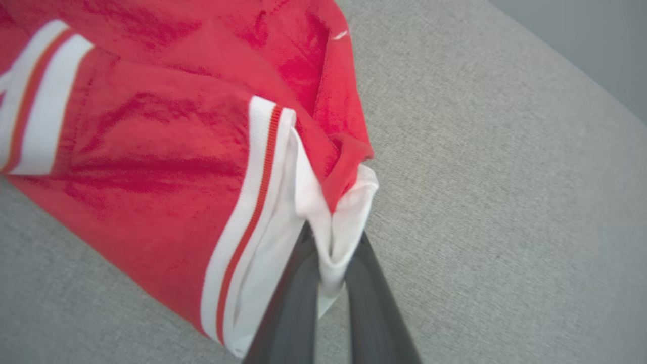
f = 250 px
(1) Where along the depth axis is the spot at pixel <547, 223>, counting from the camera?
[A] 126 millimetres
[B] 180 millimetres
Solution: B
(2) Distance of the spot at pixel <388, 63> from the lens?
[A] 295 millimetres
[B] 105 millimetres
[C] 62 millimetres
[D] 176 millimetres
Solution: D
(3) What's the as-the-crow-flies distance from the spot at pixel <137, 110> to the spot at pixel <278, 132>?
[A] 239 millimetres
[B] 138 millimetres
[C] 80 millimetres
Solution: C
(4) What distance is the spot at pixel <503, 294> from the camera at?
[A] 353 millimetres
[B] 761 millimetres
[C] 76 millimetres
[D] 164 millimetres
Solution: D
(5) Find the depth of the spot at pixel <137, 110>.
[A] 133 millimetres
[B] 233 millimetres
[C] 406 millimetres
[D] 76 millimetres
Solution: A
(6) From where this photo was taken, how far away is the spot at pixel <357, 142>?
[A] 143 millimetres
[B] 67 millimetres
[C] 31 millimetres
Solution: A
